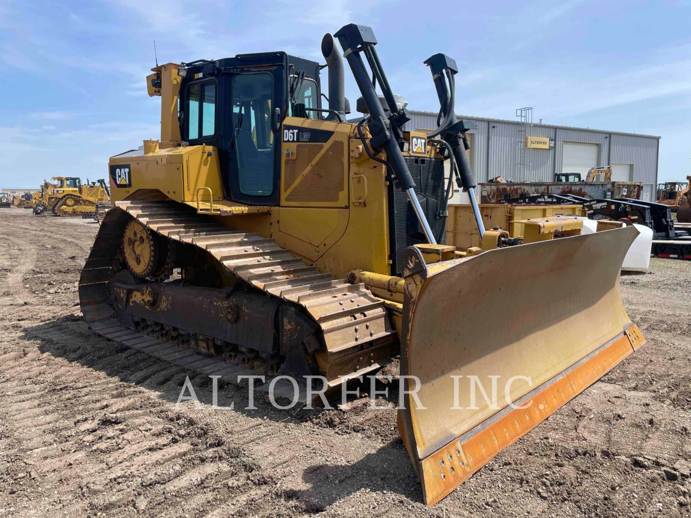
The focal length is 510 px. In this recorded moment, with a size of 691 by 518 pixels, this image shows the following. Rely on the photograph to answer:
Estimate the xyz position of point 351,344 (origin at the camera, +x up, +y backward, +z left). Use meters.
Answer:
(-0.65, -3.88, -0.05)

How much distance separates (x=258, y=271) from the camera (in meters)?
4.47

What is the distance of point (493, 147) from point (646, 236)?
22.4 metres

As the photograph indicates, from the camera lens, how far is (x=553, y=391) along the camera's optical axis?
13.0 feet

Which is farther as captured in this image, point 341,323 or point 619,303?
point 619,303

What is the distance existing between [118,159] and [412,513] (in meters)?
5.52

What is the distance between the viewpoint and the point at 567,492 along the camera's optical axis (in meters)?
2.91

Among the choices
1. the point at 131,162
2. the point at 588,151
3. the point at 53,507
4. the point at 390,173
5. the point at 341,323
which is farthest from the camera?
the point at 588,151

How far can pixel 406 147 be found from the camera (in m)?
5.01

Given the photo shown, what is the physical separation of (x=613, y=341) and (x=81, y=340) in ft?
19.6

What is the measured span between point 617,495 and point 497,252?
156 cm

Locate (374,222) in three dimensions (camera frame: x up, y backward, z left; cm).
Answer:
(34, -472, -27)

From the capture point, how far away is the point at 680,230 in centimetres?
1427

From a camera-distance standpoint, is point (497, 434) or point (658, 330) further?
point (658, 330)

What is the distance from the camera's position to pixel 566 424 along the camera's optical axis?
3713mm

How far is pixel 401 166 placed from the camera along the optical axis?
452 cm

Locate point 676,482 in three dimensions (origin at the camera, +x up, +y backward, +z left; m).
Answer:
(-1.32, -3.02, -1.97)

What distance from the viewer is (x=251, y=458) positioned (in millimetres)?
3338

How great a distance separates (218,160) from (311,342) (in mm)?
2637

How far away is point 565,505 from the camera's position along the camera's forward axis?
2807 mm

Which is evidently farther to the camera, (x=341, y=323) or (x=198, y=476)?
(x=341, y=323)

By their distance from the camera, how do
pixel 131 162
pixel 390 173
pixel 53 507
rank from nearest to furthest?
pixel 53 507
pixel 390 173
pixel 131 162

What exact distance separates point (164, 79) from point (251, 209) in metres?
2.17
